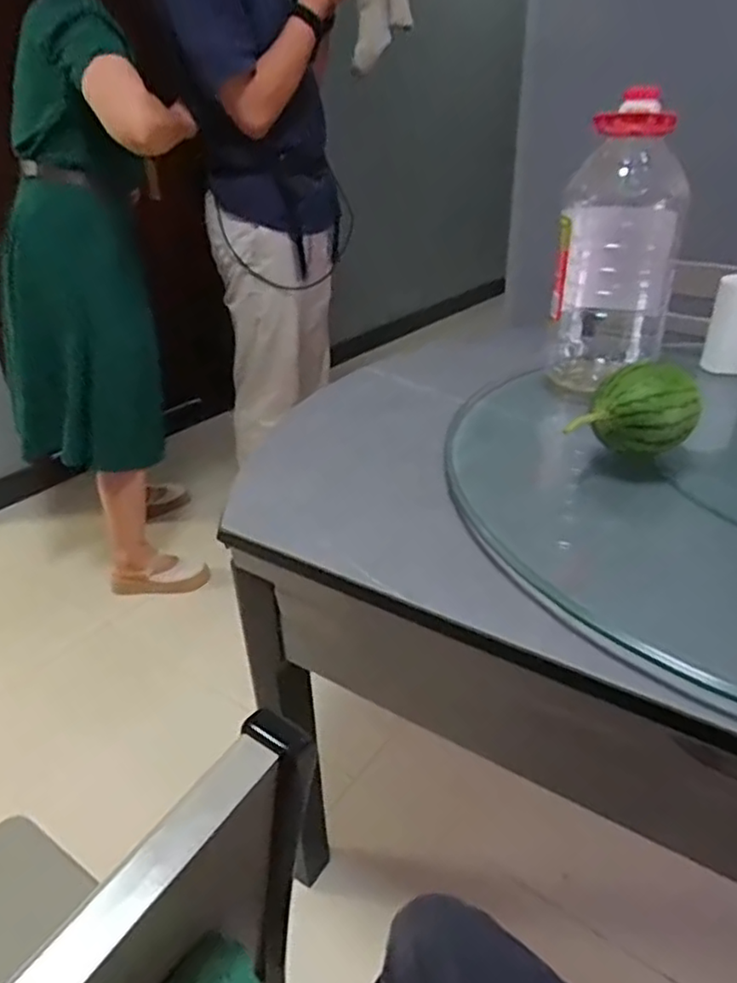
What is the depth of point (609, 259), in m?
0.797
